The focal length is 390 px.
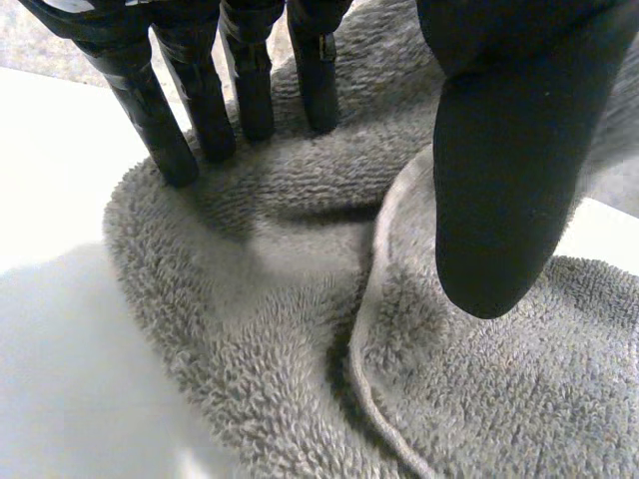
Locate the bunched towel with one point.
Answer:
(300, 330)

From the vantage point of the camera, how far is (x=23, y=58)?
48.7cm

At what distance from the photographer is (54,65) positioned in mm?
499

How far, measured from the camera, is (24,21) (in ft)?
1.553
